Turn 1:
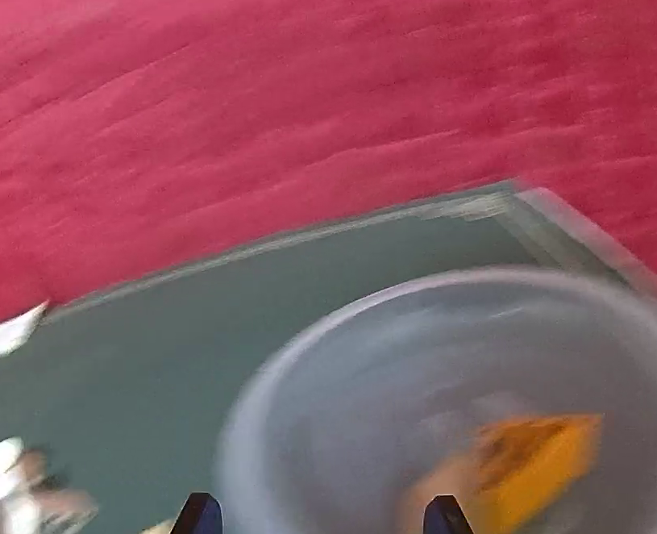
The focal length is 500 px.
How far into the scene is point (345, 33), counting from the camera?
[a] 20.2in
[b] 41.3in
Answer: a
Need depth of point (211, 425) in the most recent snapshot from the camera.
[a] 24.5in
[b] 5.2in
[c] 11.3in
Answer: c
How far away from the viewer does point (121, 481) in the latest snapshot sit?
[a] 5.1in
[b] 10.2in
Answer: b
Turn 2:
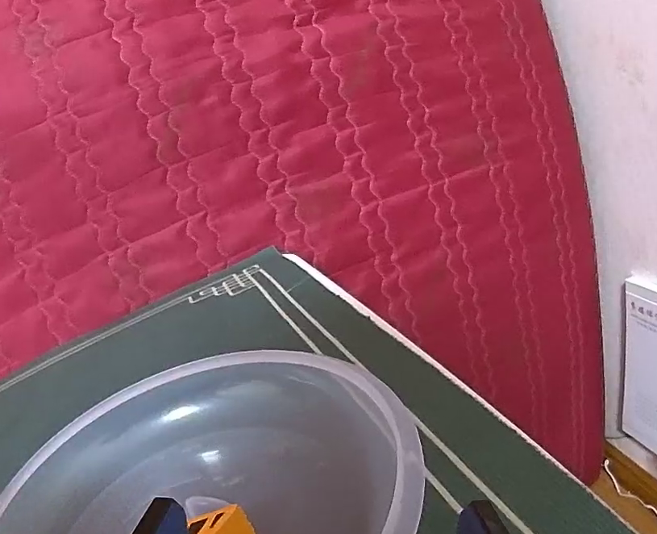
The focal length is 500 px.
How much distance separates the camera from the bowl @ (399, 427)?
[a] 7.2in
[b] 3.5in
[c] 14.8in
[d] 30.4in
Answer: a
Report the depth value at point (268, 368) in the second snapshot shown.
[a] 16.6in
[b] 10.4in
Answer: b
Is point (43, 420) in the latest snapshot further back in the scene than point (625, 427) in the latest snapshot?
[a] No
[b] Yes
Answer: a
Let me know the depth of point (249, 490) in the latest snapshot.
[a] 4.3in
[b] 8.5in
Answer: b
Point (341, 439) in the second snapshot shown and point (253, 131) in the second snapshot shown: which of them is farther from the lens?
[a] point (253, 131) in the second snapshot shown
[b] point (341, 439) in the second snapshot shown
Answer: a
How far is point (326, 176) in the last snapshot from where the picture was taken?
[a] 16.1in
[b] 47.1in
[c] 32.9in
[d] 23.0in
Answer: d
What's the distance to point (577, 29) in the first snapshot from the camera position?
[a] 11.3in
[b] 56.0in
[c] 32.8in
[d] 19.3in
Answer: d
